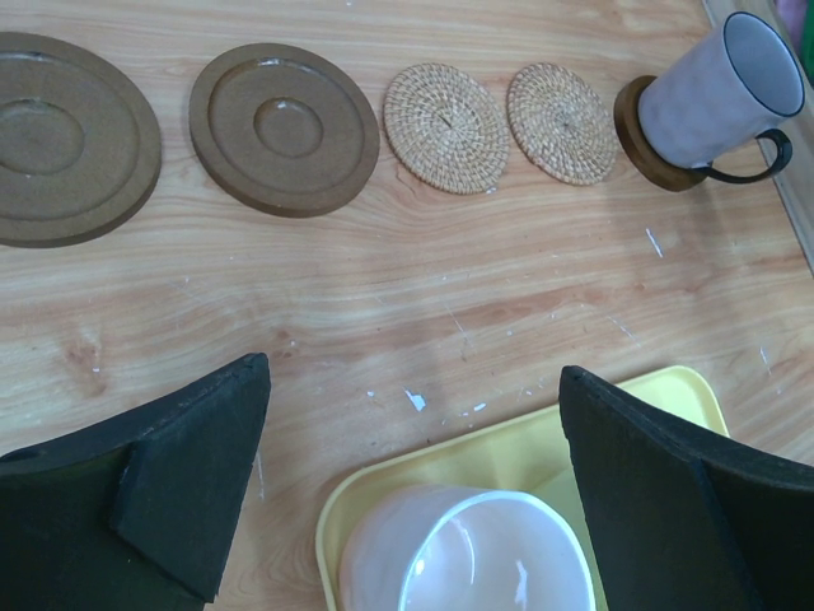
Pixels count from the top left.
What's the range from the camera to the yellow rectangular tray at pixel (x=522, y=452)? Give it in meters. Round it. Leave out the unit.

0.30

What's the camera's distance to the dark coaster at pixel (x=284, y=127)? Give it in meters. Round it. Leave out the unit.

0.29

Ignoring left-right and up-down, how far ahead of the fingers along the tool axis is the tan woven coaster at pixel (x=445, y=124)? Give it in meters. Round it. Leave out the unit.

0.24

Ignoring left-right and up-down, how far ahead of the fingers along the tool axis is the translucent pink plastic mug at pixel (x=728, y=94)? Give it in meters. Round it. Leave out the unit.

0.27

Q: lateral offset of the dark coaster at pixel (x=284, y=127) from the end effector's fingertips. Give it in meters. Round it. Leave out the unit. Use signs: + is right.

-0.08

